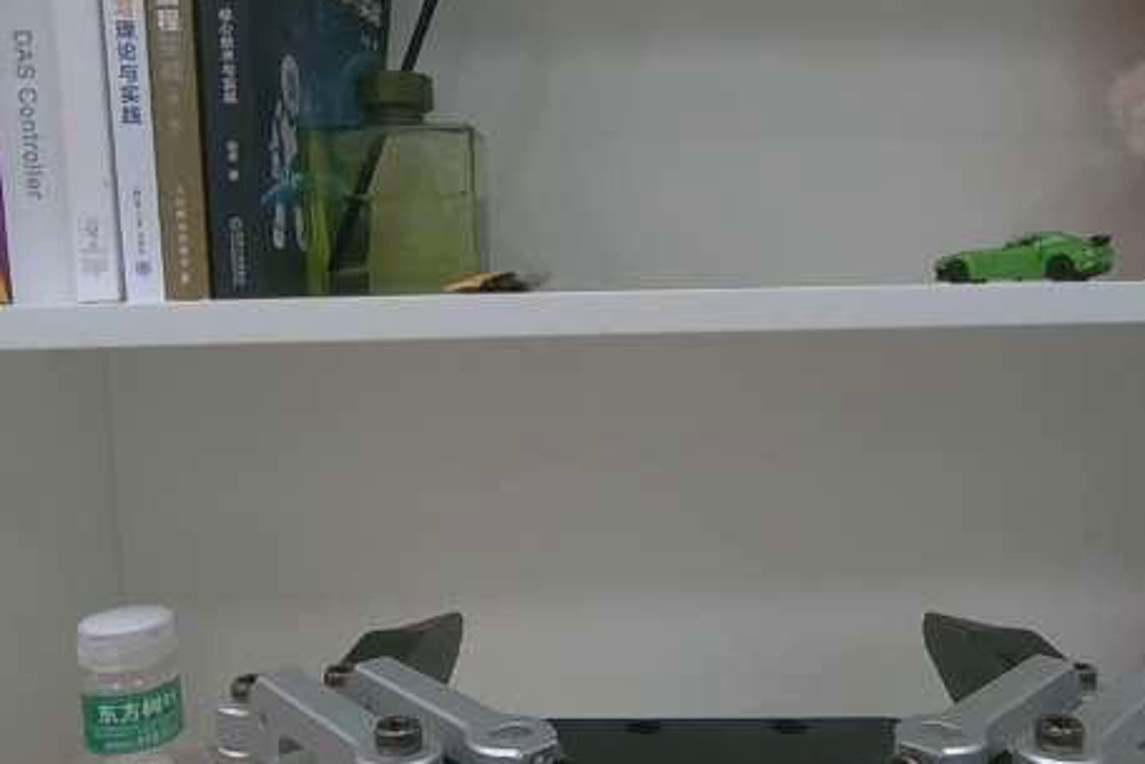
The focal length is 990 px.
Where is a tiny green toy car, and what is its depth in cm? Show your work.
Position in the image: (1025, 260)
Endpoints: (937, 259), (1115, 254)
Span in the image = sqrt((1115 - 937)^2 + (259 - 254)^2) = 178 px
Real span ≈ 8.2 cm
Depth = focal length * real span / span in the image = 990 * 8.2 / 178 = 45.6 cm
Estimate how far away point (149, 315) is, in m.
0.403
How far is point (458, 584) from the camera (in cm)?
66.8
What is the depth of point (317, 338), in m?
0.409
